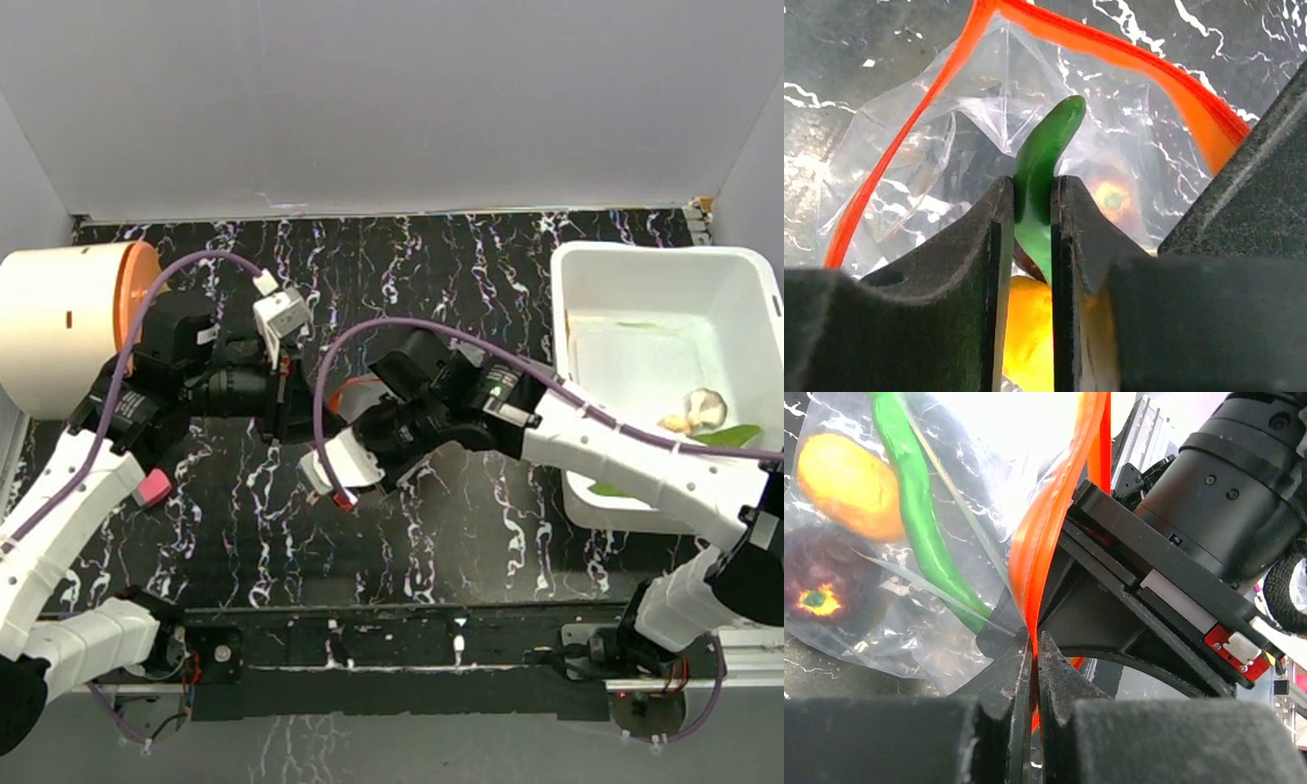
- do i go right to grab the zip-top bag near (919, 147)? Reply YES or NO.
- NO
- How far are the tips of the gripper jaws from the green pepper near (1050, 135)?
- about 0.020 metres
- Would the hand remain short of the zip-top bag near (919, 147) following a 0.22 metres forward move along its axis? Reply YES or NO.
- NO
